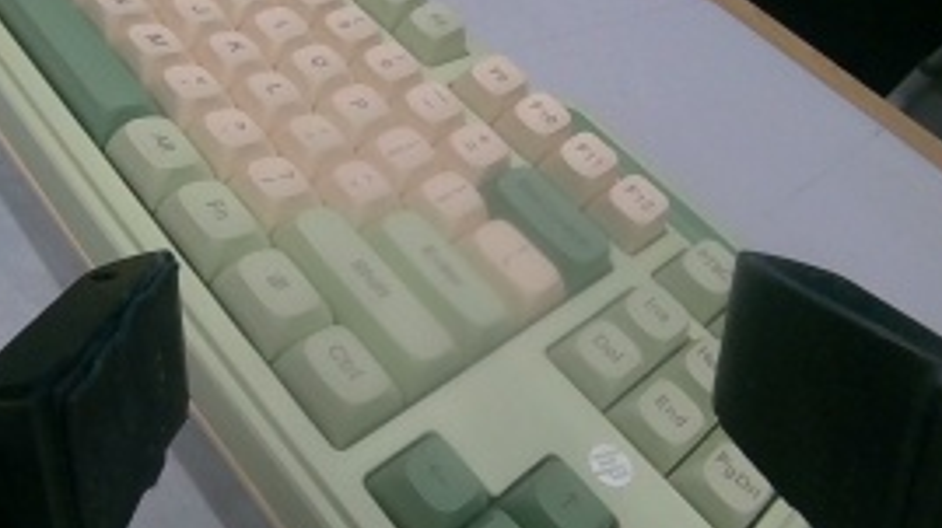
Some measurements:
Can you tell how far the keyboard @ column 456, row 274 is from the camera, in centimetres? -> 17.9
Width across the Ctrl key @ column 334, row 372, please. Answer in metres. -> 0.017
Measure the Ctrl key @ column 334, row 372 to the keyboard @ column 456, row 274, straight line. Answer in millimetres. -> 42
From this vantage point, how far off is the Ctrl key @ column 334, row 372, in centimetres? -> 15.3
